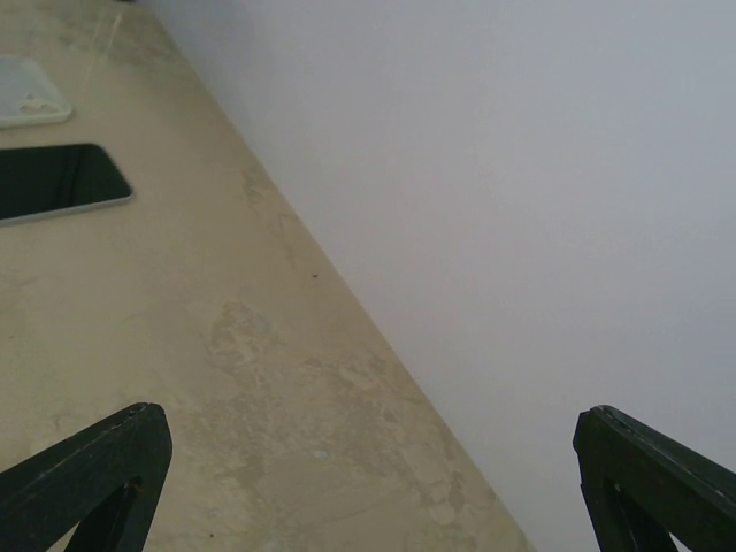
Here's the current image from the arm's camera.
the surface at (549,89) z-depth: 407 millimetres.
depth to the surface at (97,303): 376 millimetres.
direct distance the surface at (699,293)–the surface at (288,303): 405 millimetres.
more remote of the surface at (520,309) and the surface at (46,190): The surface at (520,309).
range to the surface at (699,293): 396 millimetres.
